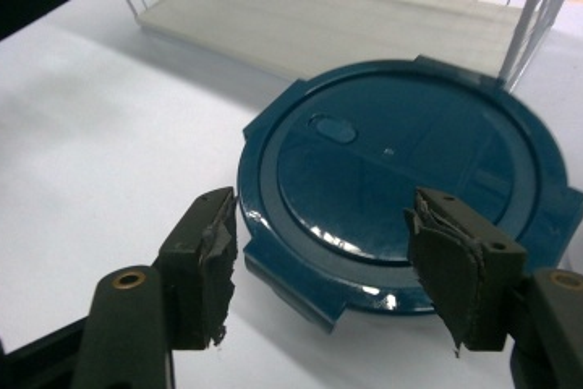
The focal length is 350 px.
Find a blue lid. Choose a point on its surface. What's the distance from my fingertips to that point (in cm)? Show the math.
Where the fingertips would meet: at (322, 214), depth: about 11.2 cm
Blue lid: at (389, 127), depth: about 18.1 cm
Forward = object depth - fingertip depth = 18.1 - 11.2 = 6.9 cm
Right of the fingertips: about 4.0 cm
Down from the fingertips: about -4.1 cm
Straight-line distance = sqrt(forward^2 + right^2 + down^2) = sqrt(6.9^2 + 4.0^2 + (-4.1)^2) = 9.0 cm
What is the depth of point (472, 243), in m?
0.074
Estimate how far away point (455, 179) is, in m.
0.159
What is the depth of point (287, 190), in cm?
16.8
